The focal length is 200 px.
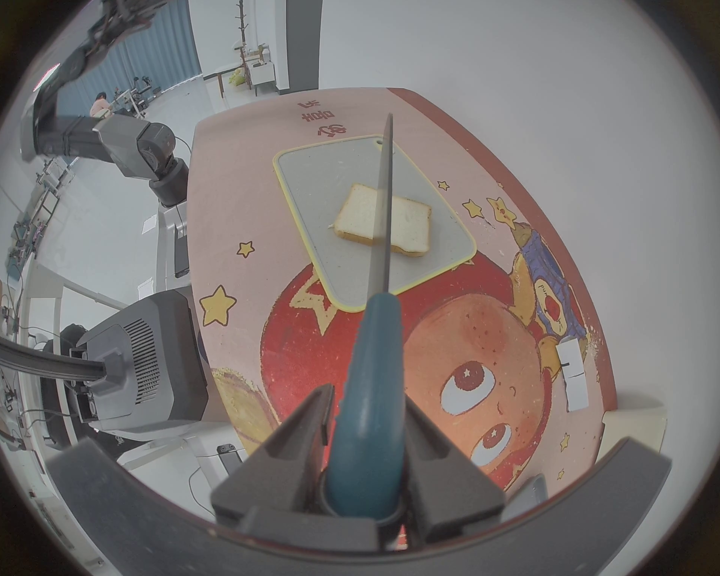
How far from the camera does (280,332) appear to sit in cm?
17.2

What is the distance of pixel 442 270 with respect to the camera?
21.2cm

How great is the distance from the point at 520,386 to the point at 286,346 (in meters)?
0.273

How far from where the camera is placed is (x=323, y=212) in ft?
0.715

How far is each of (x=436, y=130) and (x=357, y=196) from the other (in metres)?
0.317

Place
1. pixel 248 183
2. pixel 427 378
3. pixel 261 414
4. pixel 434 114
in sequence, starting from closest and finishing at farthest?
pixel 261 414 < pixel 427 378 < pixel 248 183 < pixel 434 114

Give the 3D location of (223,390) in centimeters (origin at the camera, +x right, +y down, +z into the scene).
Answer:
(-12.6, 9.5, 14.6)

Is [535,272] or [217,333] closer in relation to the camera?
[217,333]

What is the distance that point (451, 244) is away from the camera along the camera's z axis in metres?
0.227

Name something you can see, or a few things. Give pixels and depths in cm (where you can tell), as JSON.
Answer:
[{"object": "slice", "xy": [410, 225], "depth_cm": 21.2}, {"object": "small white tag", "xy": [574, 370]}]

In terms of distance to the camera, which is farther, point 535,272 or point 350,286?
point 535,272

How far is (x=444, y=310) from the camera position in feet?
0.655

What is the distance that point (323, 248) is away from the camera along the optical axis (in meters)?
0.202

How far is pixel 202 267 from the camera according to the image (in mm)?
180

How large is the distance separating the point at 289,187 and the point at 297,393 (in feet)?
0.774

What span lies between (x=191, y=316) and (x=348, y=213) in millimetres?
241

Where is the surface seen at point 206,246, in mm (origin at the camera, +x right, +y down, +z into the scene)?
(-178, -49, 189)

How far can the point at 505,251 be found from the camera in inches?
9.60
